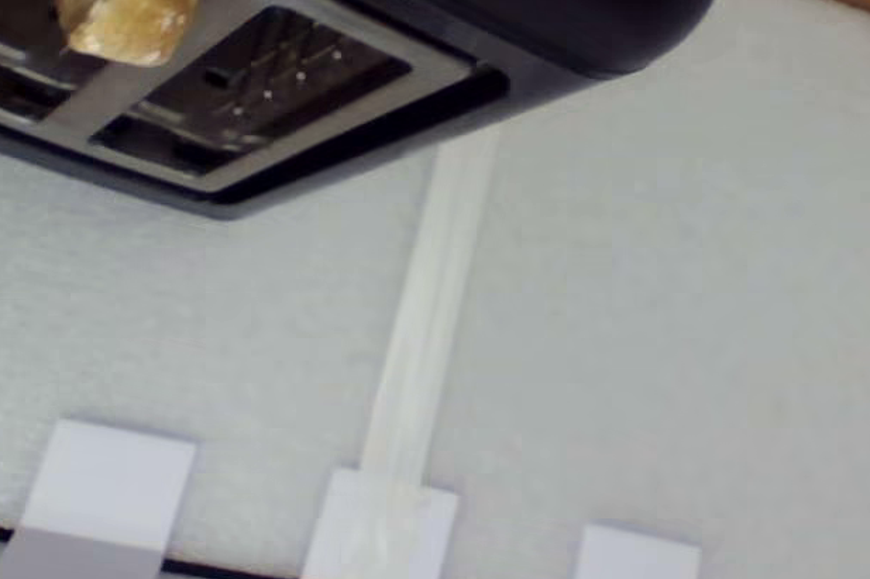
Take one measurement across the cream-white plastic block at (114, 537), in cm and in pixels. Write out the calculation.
True span ≈ 7.2 cm
Edges: (24, 510), (164, 553)
Span in pixels = √((164 - 24)² + (553 - 510)²) = 146 px
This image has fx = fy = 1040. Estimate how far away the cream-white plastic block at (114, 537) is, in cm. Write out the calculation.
Depth = focal length × true span / span in pixels = 1040 × 7.2 / 146 = 51.3 cm
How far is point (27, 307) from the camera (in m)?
0.559
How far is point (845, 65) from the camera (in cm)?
75.6
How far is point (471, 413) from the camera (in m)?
0.620
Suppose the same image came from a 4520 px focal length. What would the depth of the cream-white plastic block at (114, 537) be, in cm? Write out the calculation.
Depth = focal length × true span / span in pixels = 4520 × 7.2 / 146 = 222.9 cm
